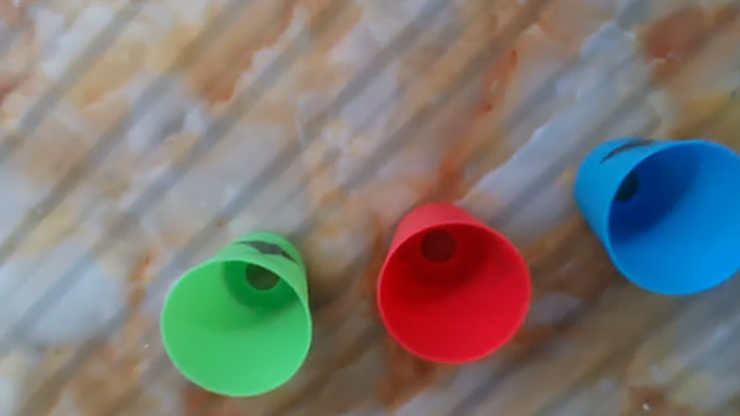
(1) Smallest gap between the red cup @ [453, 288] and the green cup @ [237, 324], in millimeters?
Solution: around 36 millimetres
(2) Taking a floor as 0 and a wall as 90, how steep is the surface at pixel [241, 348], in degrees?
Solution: around 84 degrees
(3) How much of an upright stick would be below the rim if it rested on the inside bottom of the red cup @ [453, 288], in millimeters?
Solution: around 92 millimetres
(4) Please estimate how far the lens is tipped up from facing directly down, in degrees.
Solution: around 12 degrees
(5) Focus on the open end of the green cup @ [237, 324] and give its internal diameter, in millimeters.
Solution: around 66 millimetres
